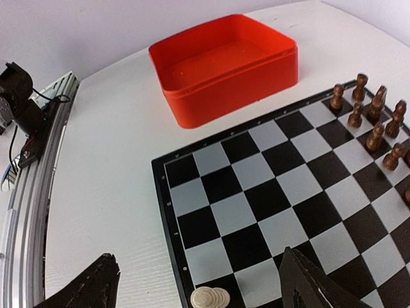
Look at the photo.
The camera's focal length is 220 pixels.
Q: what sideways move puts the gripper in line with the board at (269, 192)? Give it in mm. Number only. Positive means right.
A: 61
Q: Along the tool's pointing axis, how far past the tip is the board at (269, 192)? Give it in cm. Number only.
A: 8.6
